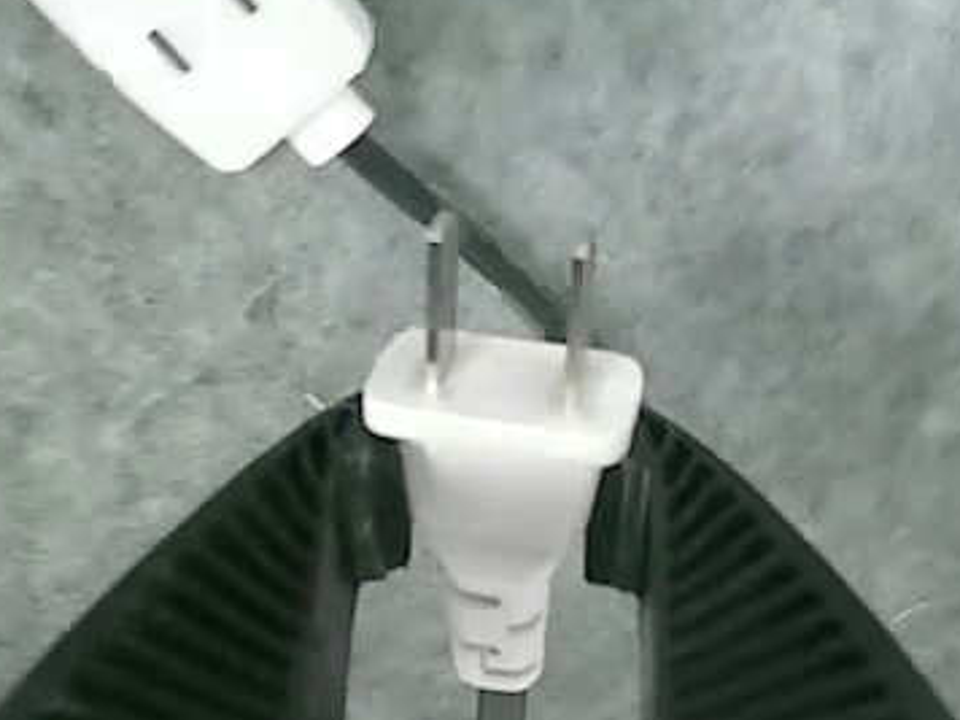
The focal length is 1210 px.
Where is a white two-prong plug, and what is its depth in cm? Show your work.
Location: (511, 424)
Edge pixels: (365, 402), (593, 491)
Size in pixels = sqrt((593 - 365)^2 + (491 - 402)^2) = 245 px
Actual size: about 2.4 cm
Distance from the camera = focal length * actual size / size in pixels = 1210 * 2.4 / 245 = 11.9 cm
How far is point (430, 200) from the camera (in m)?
0.190
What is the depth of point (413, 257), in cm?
19.4
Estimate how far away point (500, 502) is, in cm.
12.3
